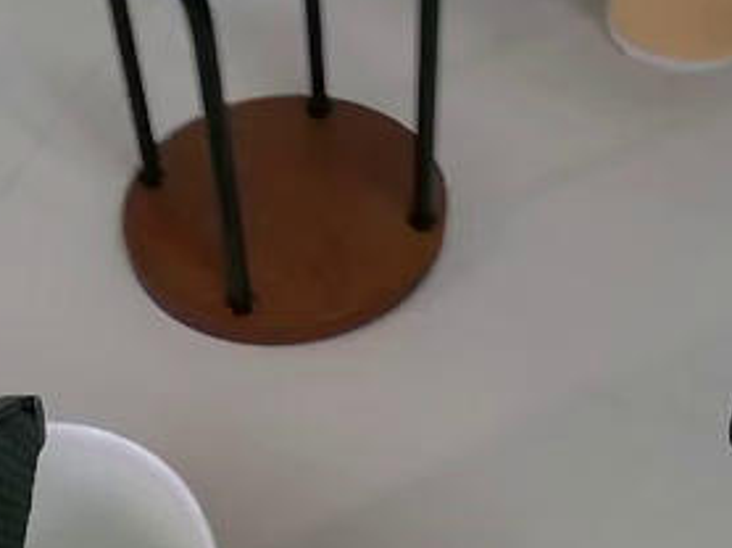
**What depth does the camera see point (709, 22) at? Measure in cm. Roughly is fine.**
37 centimeters

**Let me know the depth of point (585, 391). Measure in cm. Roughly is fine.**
30 centimeters

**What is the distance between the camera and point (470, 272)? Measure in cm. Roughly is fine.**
33 centimeters

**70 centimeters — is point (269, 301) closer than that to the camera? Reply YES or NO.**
YES

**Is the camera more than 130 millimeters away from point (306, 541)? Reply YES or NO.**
YES

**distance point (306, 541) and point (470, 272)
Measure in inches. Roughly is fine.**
4 inches

